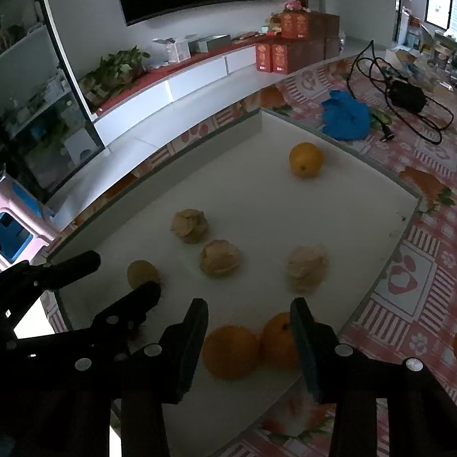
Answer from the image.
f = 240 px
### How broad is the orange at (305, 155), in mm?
32 millimeters

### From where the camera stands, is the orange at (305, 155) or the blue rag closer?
the orange

